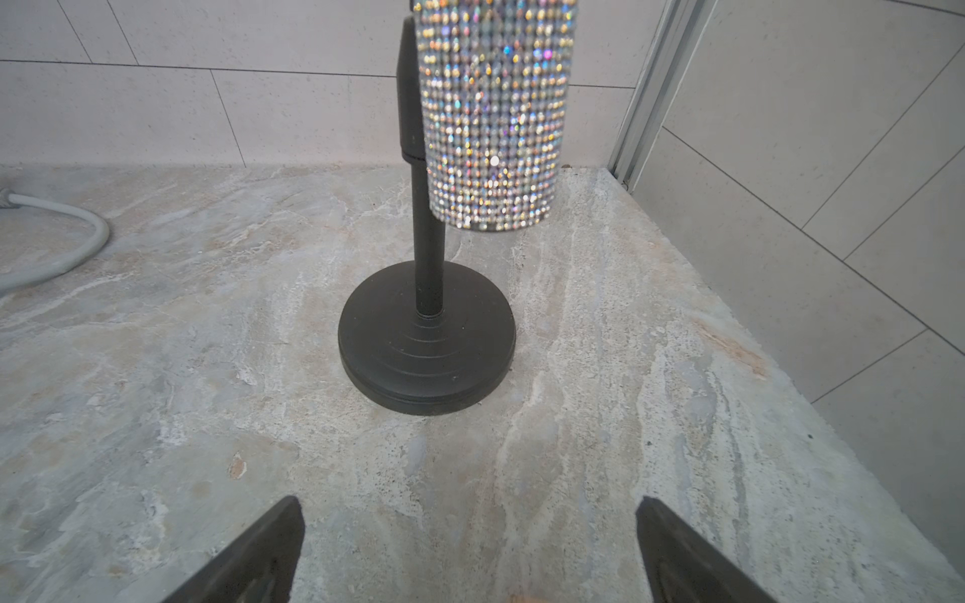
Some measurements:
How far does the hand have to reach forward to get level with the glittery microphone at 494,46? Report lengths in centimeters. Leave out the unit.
2.5
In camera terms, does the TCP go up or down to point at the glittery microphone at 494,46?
up
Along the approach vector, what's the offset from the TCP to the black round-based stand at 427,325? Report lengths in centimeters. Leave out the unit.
11.8
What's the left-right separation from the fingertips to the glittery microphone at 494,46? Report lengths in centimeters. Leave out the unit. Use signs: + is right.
0.4
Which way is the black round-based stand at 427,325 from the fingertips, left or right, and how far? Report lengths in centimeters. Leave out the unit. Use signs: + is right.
-2.7
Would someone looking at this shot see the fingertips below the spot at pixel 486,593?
no
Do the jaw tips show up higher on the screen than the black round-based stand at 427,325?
no
